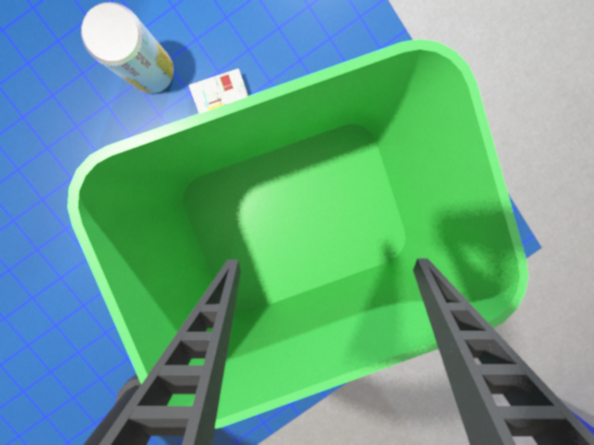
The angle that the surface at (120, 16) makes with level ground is 0°.
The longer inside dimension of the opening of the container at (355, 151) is 33.3 centimetres.
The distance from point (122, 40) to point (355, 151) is 35.1 centimetres.
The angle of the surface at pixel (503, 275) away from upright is 0°.
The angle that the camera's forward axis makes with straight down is 6°.
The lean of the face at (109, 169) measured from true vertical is 0°.
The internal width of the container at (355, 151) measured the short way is 24.0 centimetres.
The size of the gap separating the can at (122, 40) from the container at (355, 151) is 13.9 centimetres.
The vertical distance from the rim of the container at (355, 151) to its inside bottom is 24.5 centimetres.
